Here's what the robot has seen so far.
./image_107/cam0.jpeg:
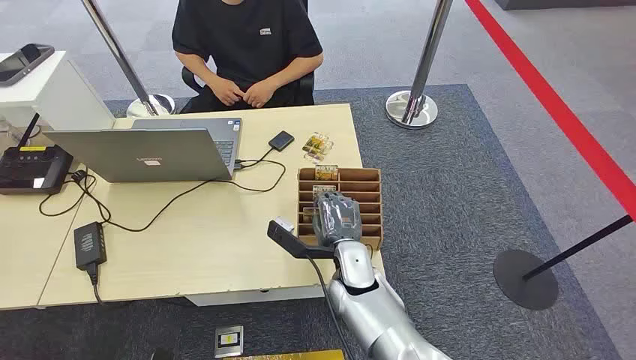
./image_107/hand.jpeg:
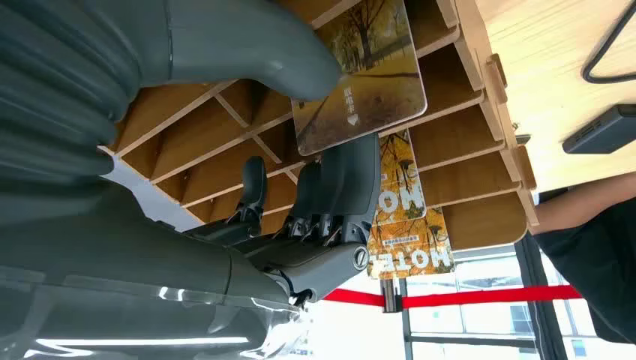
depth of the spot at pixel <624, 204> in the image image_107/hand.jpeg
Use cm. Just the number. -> 60.3
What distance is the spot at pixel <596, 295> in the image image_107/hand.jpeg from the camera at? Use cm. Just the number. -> 60.6
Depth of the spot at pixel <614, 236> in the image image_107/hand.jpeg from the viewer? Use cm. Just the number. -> 61.8
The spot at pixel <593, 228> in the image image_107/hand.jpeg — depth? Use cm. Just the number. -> 63.1
